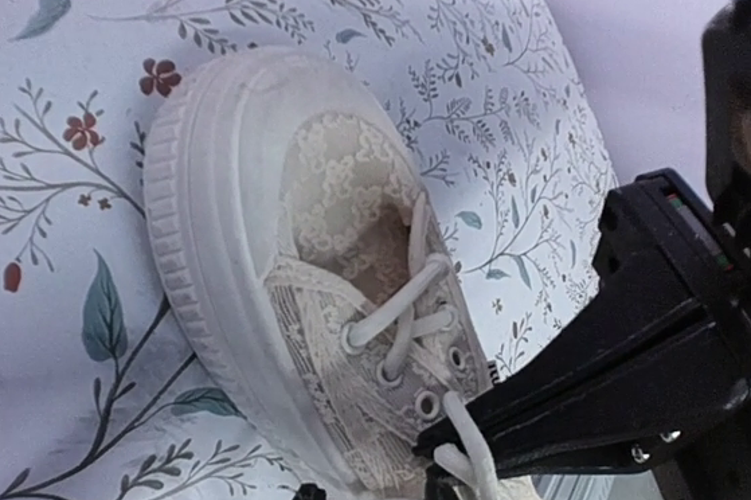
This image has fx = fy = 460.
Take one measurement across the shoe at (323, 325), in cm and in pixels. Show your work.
Physical span ≈ 8.3 cm
Endpoints: (211, 375), (452, 269)
Span in the image = √((452 − 211)² + (375 − 269)²) = 263 px
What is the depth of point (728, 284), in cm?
9.3
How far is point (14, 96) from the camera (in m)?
0.103
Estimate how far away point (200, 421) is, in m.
0.135
